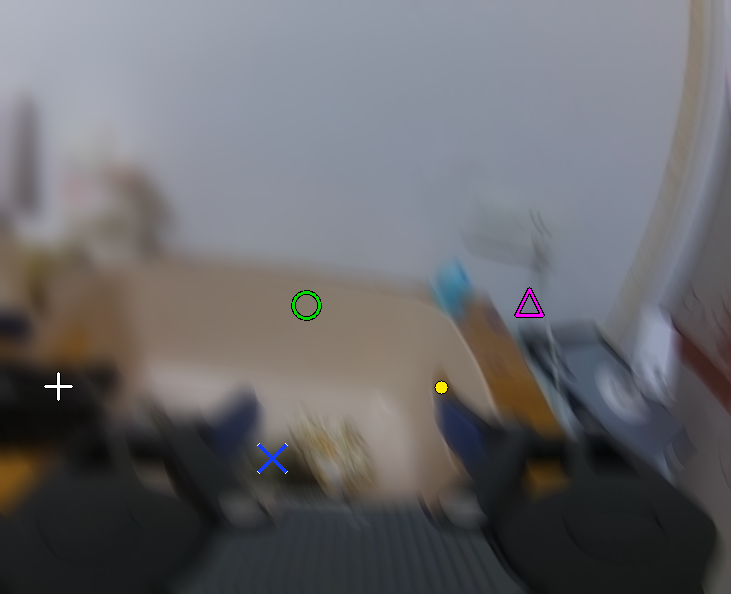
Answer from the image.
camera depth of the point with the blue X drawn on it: 0.233 m
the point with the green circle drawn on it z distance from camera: 0.312 m
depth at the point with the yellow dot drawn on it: 0.282 m
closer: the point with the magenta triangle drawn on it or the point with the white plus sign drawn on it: the point with the white plus sign drawn on it
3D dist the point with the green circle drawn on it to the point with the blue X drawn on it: 0.130 m
